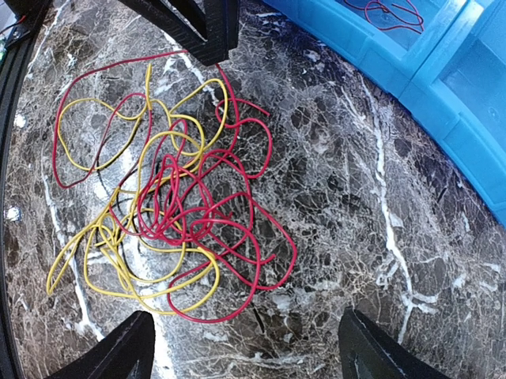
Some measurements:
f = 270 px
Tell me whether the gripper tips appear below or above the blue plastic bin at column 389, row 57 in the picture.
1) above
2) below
2) below
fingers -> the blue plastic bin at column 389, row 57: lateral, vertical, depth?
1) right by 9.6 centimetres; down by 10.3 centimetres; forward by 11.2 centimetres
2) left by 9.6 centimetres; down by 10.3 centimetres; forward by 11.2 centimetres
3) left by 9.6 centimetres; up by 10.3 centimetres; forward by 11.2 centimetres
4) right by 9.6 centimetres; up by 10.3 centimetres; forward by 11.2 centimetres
4) right by 9.6 centimetres; up by 10.3 centimetres; forward by 11.2 centimetres
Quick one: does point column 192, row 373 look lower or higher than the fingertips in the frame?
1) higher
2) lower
2) lower
